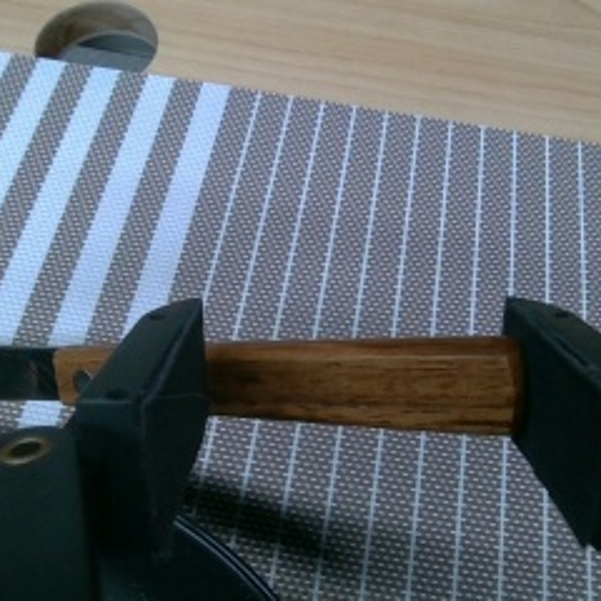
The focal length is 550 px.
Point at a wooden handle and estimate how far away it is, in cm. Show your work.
Position in the image: (436, 384)
Edge pixels: (365, 341), (365, 424)
Size in pixels = 424 − 341 = 83 px
Real size ≈ 1.5 cm
Distance from the camera = focal length × real size ÷ size in pixels = 550 × 1.5 ÷ 83 = 9.9 cm
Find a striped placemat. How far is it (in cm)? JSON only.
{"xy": [23, 196], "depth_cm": 19.5}
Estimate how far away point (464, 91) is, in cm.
22.3
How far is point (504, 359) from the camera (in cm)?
9.1
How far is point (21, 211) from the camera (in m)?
0.19
